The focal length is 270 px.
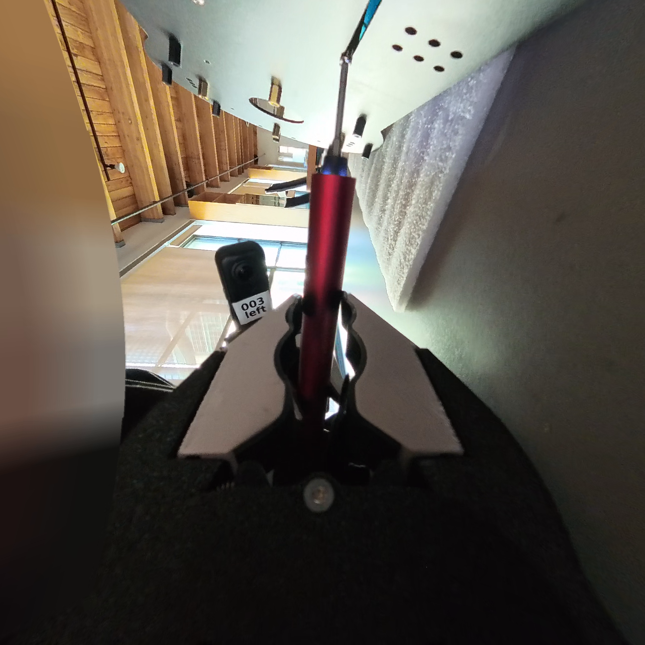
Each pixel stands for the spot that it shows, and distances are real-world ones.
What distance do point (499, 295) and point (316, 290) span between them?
7.9 centimetres

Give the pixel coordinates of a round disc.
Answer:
[275,111]

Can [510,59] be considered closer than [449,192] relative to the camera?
Yes

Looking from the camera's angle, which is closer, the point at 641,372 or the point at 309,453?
the point at 641,372

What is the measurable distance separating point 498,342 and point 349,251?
0.273m

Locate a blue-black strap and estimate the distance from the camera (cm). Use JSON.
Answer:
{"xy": [363, 20], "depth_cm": 9.0}

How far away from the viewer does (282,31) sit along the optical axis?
108 mm

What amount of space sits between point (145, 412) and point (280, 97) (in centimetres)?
26.3

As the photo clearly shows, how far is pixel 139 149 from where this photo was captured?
395.5 cm

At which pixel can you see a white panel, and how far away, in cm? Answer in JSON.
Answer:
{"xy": [314, 52], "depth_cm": 11.6}

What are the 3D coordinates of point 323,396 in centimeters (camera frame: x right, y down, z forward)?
(0.1, 4.4, 16.1)

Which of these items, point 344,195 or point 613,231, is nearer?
point 613,231

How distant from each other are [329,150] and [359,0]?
0.155ft

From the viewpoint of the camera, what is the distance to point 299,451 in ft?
0.534

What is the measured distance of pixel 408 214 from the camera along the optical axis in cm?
14.8

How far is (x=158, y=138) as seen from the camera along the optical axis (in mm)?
4242

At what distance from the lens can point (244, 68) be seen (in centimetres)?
15.1

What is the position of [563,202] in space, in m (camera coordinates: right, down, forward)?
(0.054, -0.027, 0.061)

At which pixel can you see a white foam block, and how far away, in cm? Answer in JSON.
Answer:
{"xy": [429, 167], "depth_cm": 12.7}

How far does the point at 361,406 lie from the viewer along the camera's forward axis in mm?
73

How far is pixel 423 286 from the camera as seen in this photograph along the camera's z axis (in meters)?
0.134
